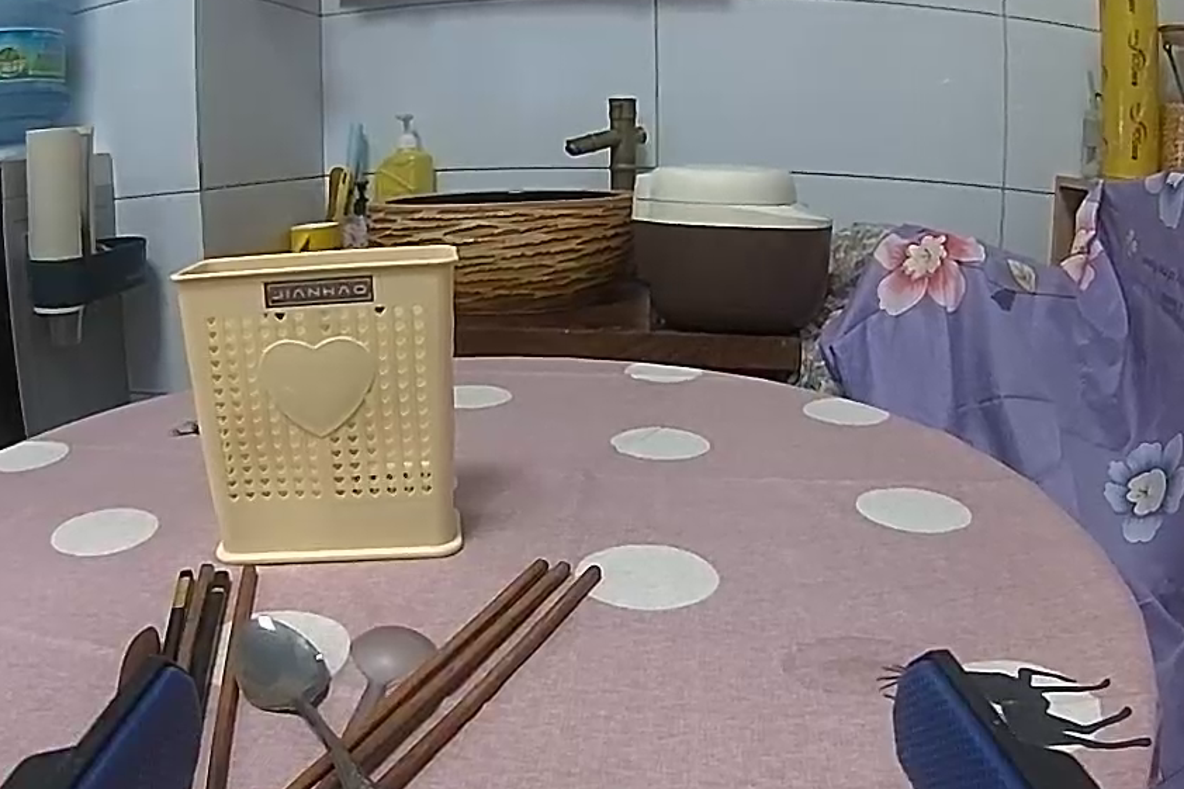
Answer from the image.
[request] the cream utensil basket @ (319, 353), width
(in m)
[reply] Maybe 0.130m.
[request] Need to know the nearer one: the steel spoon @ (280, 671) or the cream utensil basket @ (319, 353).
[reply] the steel spoon
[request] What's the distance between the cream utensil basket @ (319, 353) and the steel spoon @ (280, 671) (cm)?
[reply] It comes to 15.8cm.
